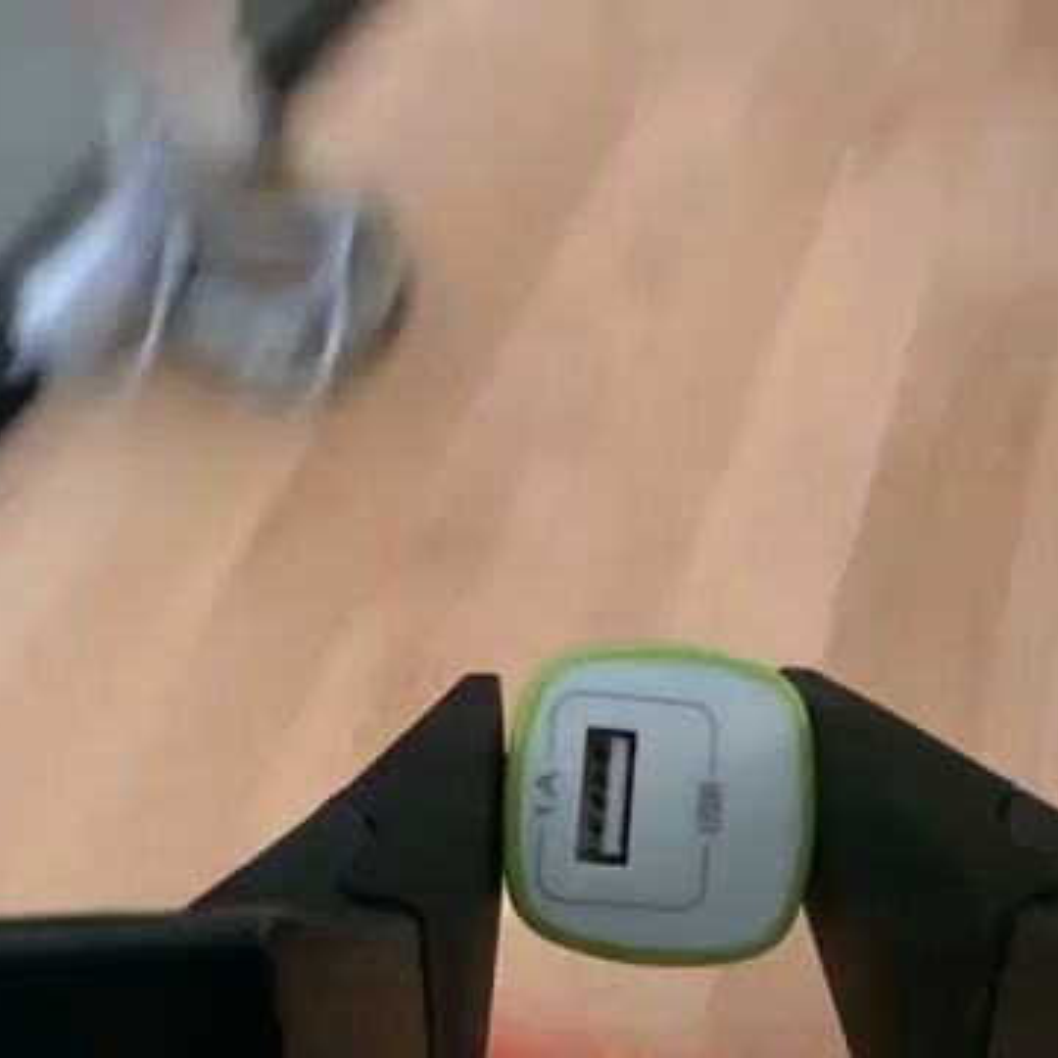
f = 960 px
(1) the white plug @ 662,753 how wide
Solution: roughly 1.1 inches
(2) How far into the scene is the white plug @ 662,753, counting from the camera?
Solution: roughly 3.5 inches
